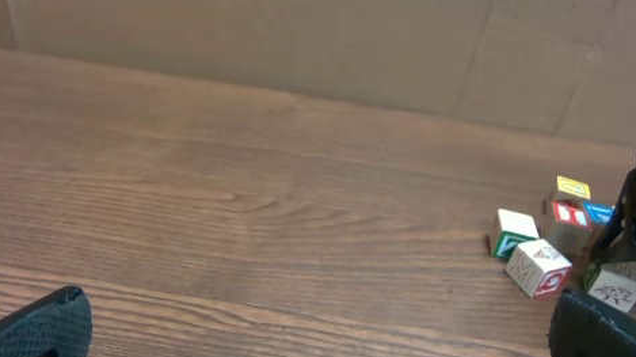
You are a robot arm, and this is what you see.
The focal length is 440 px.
Query: The pale block @ (614, 278) — how far ahead of the fingertips along the approach axis? Give it in centimeters.
Result: 18.5 centimetres
Query: Q: lateral offset of the pale block @ (614, 278) from the end effector's fingertips. Give it in centimeters.
Result: right 22.8 centimetres
